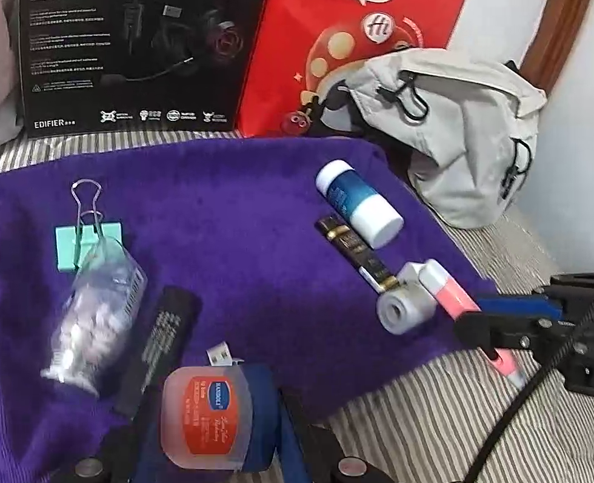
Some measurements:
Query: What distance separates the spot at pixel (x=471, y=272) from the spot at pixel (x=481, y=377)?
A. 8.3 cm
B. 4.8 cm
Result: A. 8.3 cm
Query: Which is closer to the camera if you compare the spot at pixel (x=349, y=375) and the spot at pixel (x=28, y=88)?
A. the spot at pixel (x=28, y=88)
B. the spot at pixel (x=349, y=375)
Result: B. the spot at pixel (x=349, y=375)
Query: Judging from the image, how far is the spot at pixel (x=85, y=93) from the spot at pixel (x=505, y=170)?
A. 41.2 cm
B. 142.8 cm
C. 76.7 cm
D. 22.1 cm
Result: A. 41.2 cm
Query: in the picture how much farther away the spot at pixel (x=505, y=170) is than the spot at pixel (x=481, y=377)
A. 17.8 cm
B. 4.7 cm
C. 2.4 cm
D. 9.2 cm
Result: D. 9.2 cm
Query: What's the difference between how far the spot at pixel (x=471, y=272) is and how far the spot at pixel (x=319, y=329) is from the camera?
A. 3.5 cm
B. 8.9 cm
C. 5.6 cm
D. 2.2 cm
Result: C. 5.6 cm
